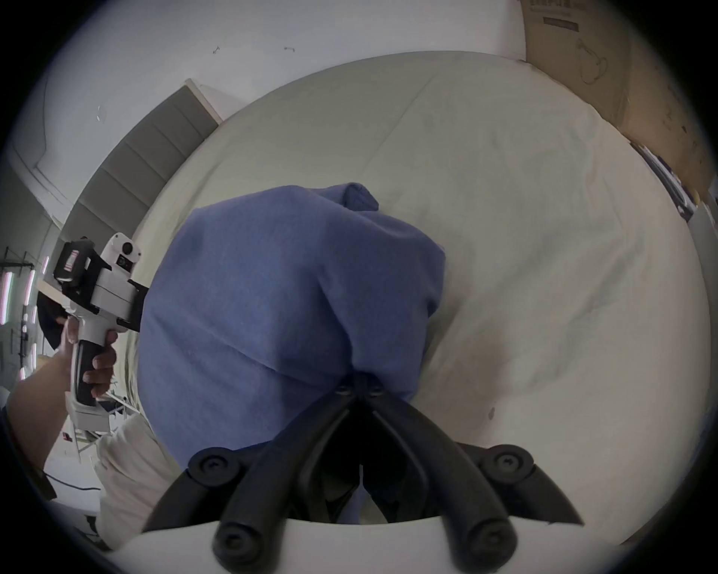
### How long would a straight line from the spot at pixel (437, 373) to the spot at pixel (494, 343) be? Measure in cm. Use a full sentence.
The spot at pixel (437, 373) and the spot at pixel (494, 343) are 3.0 centimetres apart.

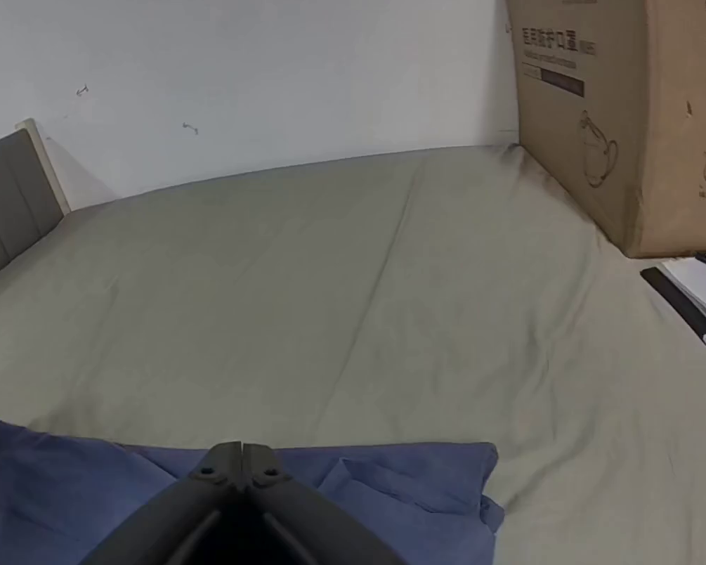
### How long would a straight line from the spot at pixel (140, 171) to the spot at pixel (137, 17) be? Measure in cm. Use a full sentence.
The spot at pixel (140, 171) and the spot at pixel (137, 17) are 49.4 centimetres apart.

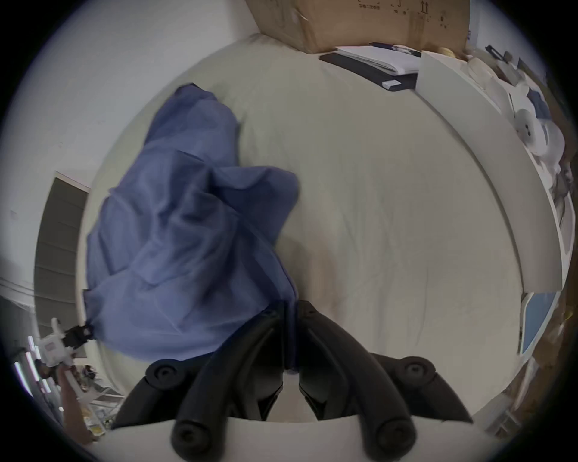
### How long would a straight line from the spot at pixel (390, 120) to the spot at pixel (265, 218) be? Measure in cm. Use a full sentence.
The spot at pixel (390, 120) and the spot at pixel (265, 218) are 15.6 centimetres apart.

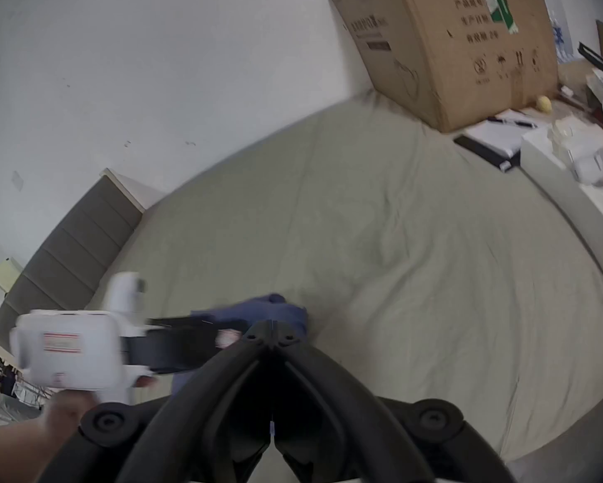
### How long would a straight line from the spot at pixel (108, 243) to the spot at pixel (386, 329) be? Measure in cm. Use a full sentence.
The spot at pixel (108, 243) and the spot at pixel (386, 329) are 132.2 centimetres apart.

